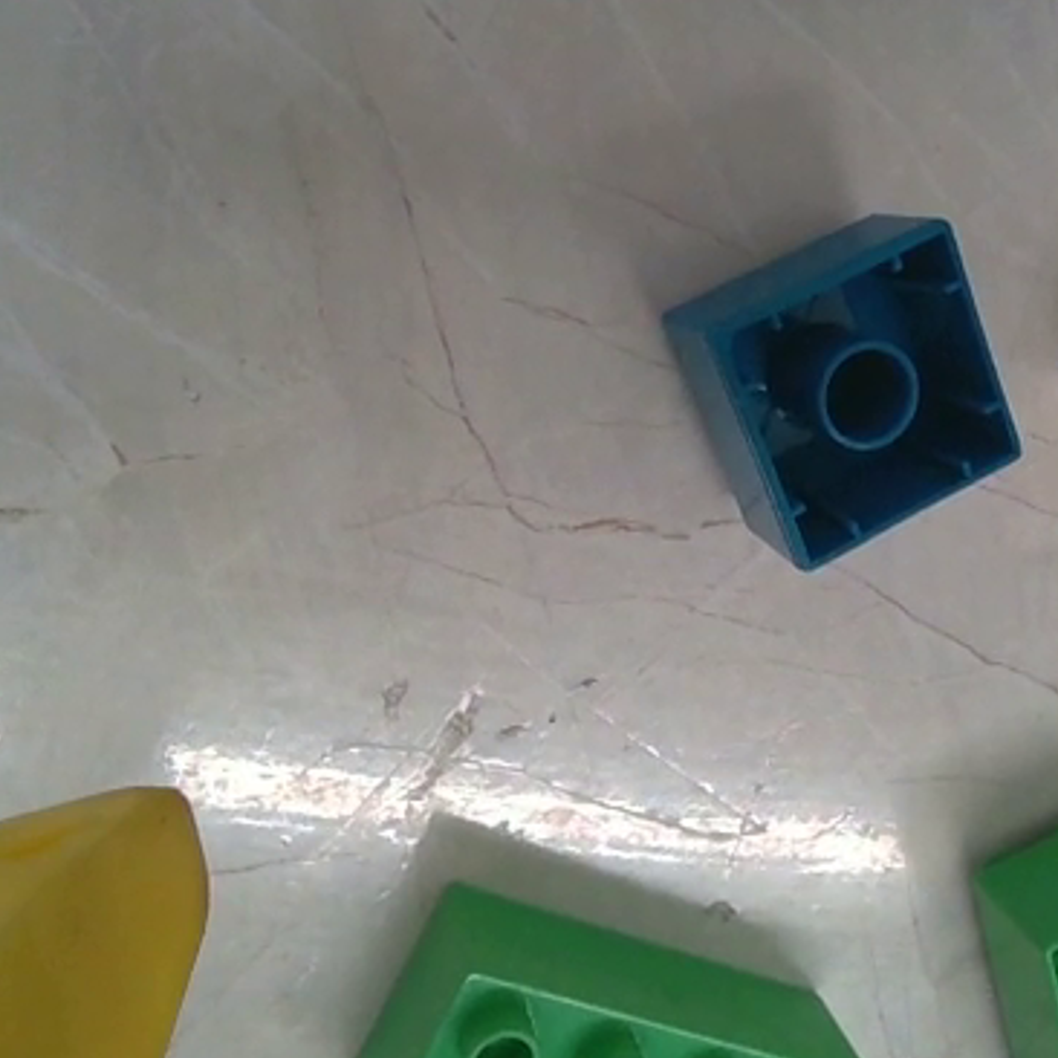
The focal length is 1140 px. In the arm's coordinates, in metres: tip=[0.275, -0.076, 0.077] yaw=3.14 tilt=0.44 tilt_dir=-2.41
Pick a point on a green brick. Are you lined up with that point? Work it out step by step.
Green brick: pixel (599, 1027)
Spot straight below the gripper: (523, 621)
Gap right in the image: about 0.005 m
Gap up in the image: about -0.048 m
Image right, in the arm's axes = (cos(yaw), sin(yaw)) = (cos(3.14), sin(3.14)) = (-1.000, 0.002)
Image up, in the arm's axes = (-sin(yaw), cos(yaw)) = (-0.002, -1.000)
Move = gap right * image right + gap up * image up = 0.005 * (-1.000, 0.002) + (-0.048) * (-0.002, -1.000) = (-0.005, 0.048) m
Goal = tip + move = (0.275, -0.076) + (-0.005, 0.048) = (0.270, -0.028) m
Length of the move = sqrt((-0.005)^2 + 0.048^2) = 0.048 m
Lined up (within 0.02 m)? 0.048 >= 0.02, so no
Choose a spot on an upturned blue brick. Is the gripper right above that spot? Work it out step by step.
Upturned blue brick: pixel (845, 391)
Spot straight below the gripper: (523, 621)
Gap right in the image: about 0.038 m
Gap up in the image: about 0.031 m
Image right, in the arm's axes = (cos(yaw), sin(yaw)) = (cos(3.14), sin(3.14)) = (-1.000, 0.002)
Image up, in the arm's axes = (-sin(yaw), cos(yaw)) = (-0.002, -1.000)
Move = gap right * image right + gap up * image up = 0.038 * (-1.000, 0.002) + 0.031 * (-0.002, -1.000) = (-0.038, -0.031) m
Goal = tip + move = (0.275, -0.076) + (-0.038, -0.031) = (0.237, -0.107) m
Length of the move = sqrt((-0.038)^2 + (-0.031)^2) = 0.049 m
Lined up (within 0.02 m)? 0.049 >= 0.02, so no
